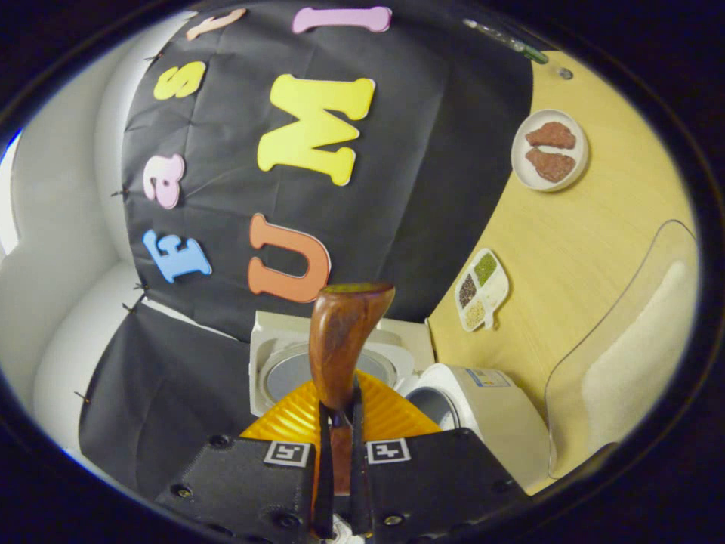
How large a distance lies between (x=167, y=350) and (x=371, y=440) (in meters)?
1.060

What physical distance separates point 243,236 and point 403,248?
47.7 cm

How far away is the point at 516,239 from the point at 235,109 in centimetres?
80.6

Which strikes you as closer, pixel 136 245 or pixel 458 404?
pixel 458 404

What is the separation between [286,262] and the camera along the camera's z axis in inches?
27.90

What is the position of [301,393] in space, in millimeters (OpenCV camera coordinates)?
(-29, 70, 105)

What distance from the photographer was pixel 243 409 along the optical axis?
649 millimetres

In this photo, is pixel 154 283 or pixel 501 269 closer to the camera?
pixel 501 269

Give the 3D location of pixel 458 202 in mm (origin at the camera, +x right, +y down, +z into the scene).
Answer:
(250, -199, 563)

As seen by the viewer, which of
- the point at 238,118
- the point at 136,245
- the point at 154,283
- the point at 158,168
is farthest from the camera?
the point at 154,283

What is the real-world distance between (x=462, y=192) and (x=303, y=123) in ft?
1.465

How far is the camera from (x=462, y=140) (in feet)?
1.547

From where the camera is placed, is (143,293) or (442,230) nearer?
(442,230)

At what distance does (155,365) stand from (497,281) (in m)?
1.190

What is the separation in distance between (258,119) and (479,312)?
775 millimetres

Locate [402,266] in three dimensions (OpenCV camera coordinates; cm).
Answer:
(11.2, -1.8, 66.6)

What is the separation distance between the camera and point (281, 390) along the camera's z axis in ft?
0.839

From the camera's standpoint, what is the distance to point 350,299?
3.27 inches

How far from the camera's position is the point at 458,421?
0.194 m

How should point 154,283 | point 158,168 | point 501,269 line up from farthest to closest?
point 154,283 → point 158,168 → point 501,269

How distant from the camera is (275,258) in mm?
705

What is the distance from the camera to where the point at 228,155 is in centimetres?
54.6

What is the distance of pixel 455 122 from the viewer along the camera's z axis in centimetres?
44.8
